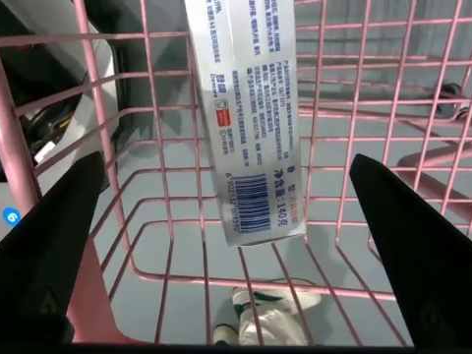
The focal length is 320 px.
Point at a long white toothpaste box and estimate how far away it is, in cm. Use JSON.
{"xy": [242, 29], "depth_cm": 12.7}
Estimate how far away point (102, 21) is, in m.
0.68
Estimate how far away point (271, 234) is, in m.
0.17
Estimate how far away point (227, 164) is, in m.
0.15
